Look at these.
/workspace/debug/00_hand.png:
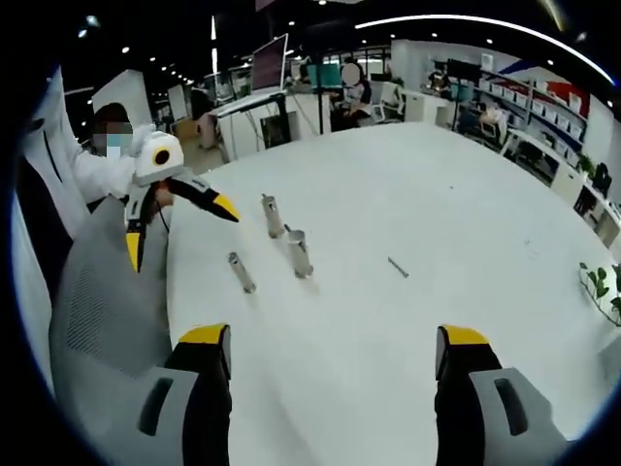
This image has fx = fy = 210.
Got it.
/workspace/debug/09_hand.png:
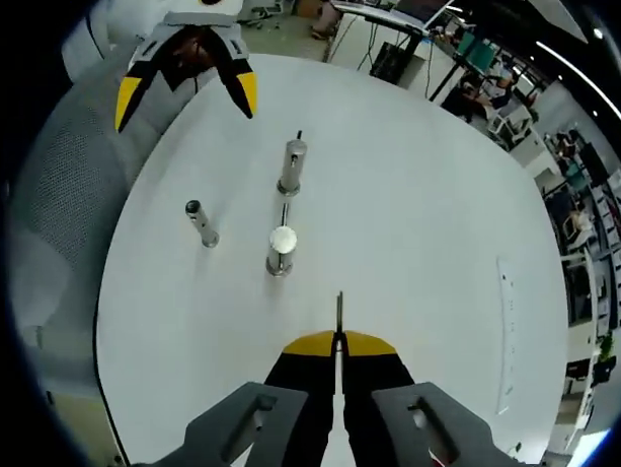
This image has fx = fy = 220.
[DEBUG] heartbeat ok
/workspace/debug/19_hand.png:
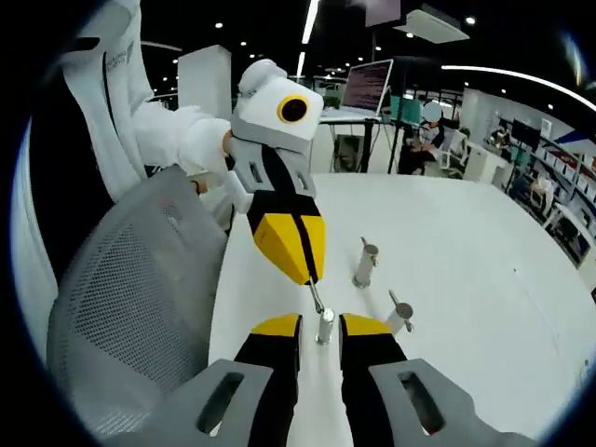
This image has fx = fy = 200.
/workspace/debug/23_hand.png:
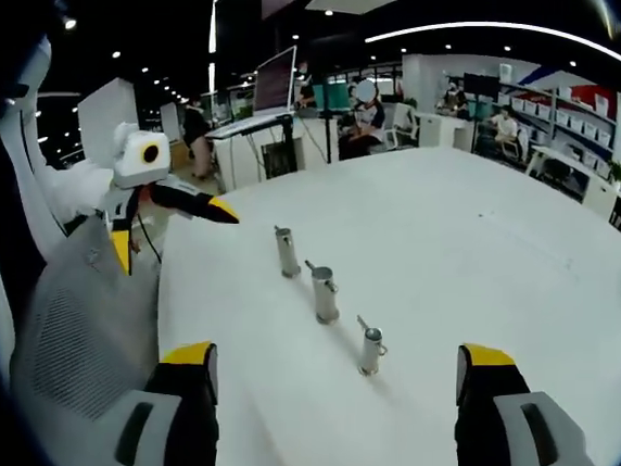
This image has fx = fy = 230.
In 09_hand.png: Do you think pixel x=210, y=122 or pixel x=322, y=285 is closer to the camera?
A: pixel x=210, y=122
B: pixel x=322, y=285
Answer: B: pixel x=322, y=285
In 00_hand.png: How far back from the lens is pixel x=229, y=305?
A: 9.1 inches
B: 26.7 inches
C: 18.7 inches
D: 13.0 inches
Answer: A: 9.1 inches
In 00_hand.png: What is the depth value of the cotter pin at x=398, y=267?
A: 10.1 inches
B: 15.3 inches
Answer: A: 10.1 inches
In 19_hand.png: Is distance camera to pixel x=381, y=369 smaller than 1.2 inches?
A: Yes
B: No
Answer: B: No
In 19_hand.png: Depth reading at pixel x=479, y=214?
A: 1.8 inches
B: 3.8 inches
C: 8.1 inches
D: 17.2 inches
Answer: D: 17.2 inches
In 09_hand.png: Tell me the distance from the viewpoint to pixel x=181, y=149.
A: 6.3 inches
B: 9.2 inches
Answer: B: 9.2 inches
